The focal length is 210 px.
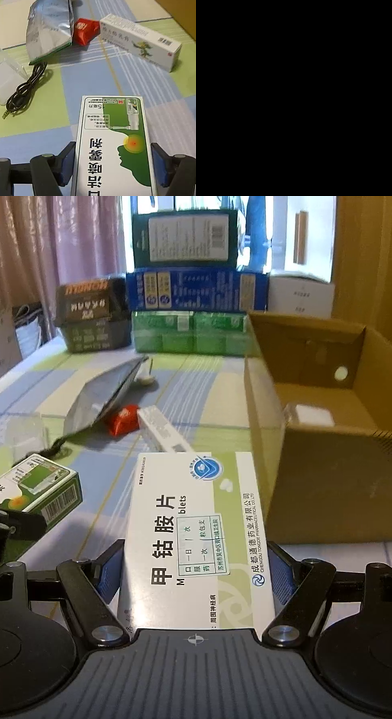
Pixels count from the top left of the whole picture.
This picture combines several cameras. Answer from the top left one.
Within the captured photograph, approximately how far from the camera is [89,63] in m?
0.297

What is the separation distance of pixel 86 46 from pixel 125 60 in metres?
0.068

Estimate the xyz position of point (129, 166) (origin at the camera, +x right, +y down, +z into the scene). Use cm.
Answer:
(2.1, 4.6, 13.2)

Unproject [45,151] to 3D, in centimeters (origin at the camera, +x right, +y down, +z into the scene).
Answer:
(-5.9, 5.9, 22.0)

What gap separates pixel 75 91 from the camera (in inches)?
10.57

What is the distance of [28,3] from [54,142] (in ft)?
1.121

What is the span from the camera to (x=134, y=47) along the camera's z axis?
11.39 inches

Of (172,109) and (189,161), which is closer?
(189,161)

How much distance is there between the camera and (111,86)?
0.883ft

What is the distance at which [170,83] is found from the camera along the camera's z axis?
0.872 ft

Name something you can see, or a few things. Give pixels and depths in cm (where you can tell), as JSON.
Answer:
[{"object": "clear plastic tray", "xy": [0, 78]}, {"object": "green box", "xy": [113, 150], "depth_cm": 14.1}, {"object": "long box", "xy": [141, 42], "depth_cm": 27.3}]

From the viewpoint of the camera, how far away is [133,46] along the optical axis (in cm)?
28.8

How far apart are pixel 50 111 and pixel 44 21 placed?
0.143m

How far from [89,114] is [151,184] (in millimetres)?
73

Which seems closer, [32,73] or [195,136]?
[195,136]

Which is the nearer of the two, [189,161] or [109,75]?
[189,161]

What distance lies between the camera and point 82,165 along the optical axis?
0.438ft

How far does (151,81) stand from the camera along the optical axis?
0.886 ft
